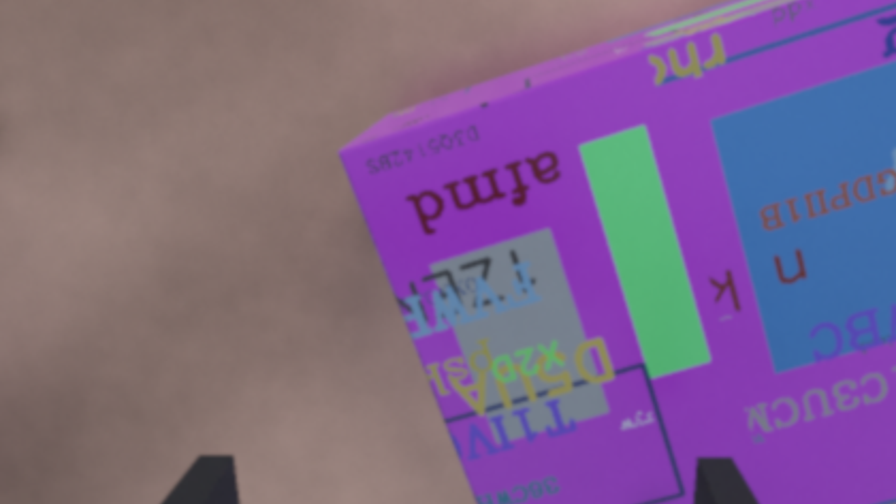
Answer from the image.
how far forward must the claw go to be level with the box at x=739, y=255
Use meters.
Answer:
Approximately 0.027 meters
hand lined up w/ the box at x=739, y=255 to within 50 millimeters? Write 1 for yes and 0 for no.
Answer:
0
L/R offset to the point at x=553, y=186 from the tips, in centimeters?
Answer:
Right 1.9 centimeters
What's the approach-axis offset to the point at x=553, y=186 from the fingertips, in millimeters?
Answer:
Approximately 27 millimeters
